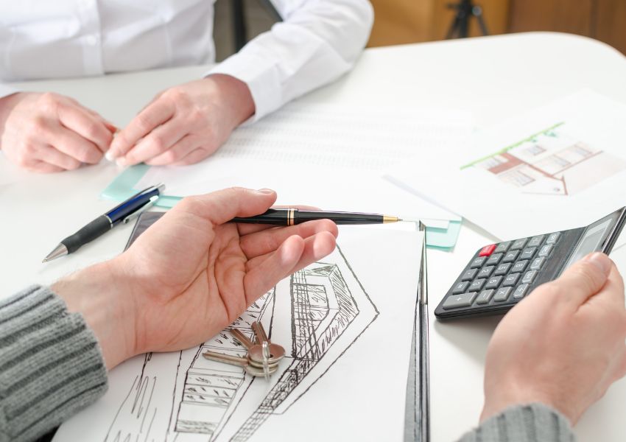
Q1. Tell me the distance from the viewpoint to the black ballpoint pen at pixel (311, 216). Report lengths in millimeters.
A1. 747

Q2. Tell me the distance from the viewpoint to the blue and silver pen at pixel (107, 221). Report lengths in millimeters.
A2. 792

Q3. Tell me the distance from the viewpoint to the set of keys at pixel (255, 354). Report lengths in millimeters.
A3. 661

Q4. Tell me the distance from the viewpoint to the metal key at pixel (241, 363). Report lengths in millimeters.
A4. 661

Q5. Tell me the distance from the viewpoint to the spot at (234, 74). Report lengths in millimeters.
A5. 973

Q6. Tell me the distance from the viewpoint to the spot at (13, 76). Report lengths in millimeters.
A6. 1047

